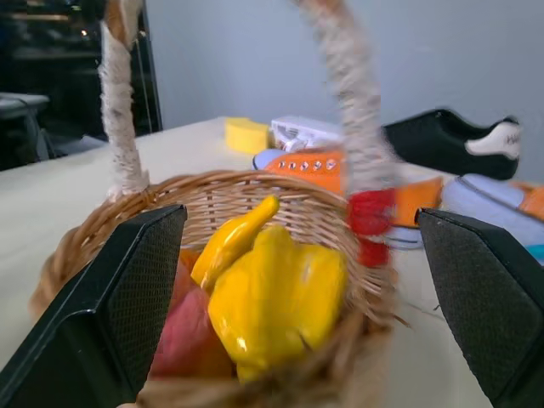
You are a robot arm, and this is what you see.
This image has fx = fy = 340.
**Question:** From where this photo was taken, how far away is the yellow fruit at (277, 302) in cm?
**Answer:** 15.5 cm

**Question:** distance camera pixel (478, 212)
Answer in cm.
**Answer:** 31.3 cm

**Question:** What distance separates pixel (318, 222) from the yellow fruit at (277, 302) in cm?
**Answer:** 11.1 cm

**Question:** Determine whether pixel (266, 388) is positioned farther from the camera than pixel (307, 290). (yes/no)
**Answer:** no

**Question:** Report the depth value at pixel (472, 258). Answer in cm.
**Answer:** 7.4 cm

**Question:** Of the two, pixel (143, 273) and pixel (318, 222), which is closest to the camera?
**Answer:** pixel (143, 273)

